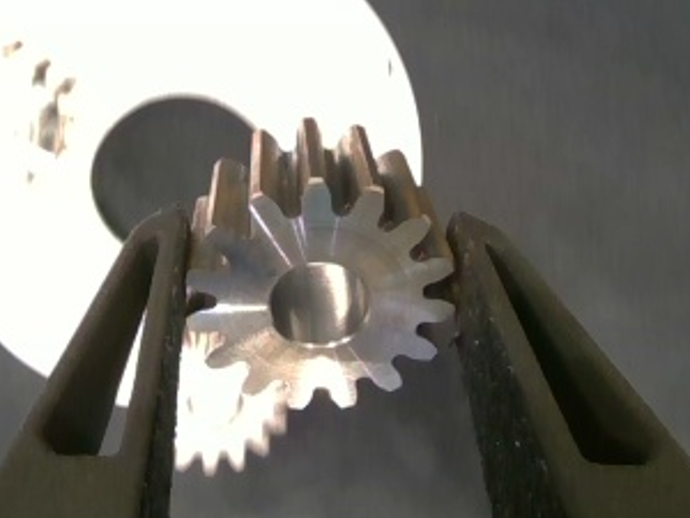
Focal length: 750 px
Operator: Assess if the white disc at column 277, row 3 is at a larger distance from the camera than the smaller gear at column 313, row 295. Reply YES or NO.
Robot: YES.
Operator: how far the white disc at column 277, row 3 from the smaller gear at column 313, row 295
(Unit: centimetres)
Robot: 10.8 cm.
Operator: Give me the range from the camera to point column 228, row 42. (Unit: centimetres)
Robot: 19.6 cm.
